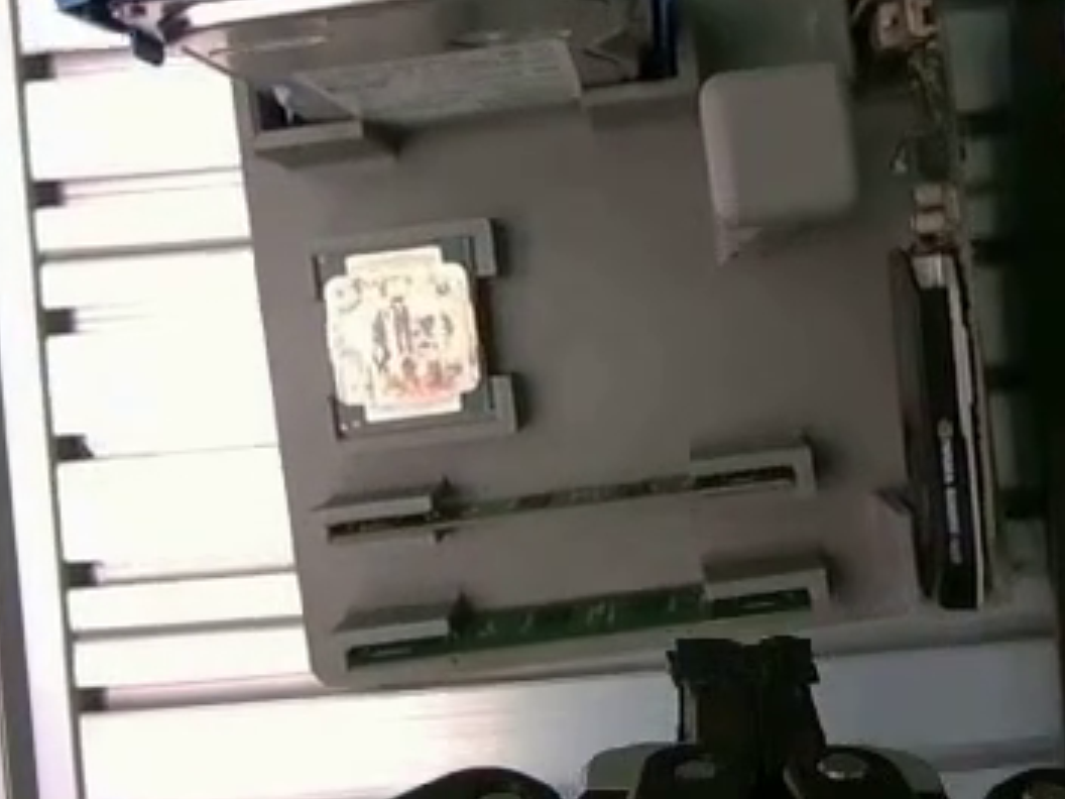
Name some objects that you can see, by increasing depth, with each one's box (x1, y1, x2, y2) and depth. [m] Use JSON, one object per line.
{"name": "green RAM module", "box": [348, 563, 826, 669], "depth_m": 0.341}
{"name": "CPU processor", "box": [315, 221, 514, 439], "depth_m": 0.348}

